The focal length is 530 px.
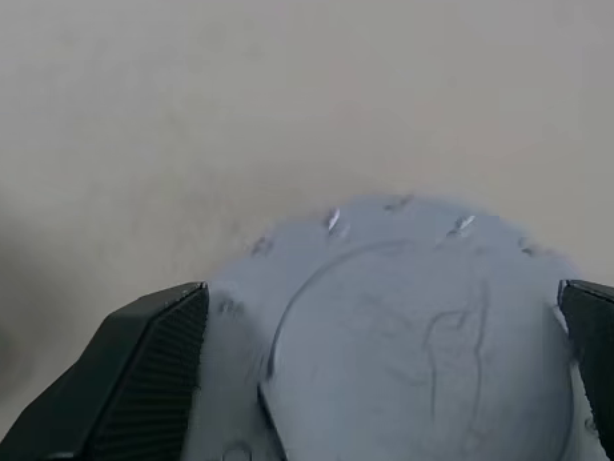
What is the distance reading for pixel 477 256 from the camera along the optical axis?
0.337ft

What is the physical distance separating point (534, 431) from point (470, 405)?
0.011 metres

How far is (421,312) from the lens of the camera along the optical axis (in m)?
0.095

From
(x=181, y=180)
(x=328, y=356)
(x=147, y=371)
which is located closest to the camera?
(x=147, y=371)

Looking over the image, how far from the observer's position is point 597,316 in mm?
85

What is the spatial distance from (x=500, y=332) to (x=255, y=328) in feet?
0.145

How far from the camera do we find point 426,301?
97 mm

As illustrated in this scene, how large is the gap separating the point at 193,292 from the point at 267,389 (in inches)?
0.84

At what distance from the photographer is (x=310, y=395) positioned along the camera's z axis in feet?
0.289

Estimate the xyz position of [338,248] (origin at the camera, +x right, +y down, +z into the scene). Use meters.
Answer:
(0.006, 0.004, 0.105)

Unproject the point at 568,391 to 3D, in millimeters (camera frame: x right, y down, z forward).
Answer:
(44, 27, 87)

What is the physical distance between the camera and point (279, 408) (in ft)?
0.286

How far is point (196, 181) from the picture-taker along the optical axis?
7.63 inches

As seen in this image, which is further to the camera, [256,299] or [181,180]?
[181,180]

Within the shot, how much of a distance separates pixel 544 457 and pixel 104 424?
65 millimetres

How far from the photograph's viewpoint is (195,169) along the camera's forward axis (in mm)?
198

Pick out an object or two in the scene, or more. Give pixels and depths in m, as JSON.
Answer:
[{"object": "lid", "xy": [422, 399], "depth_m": 0.086}]

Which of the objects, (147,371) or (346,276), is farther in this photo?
(346,276)
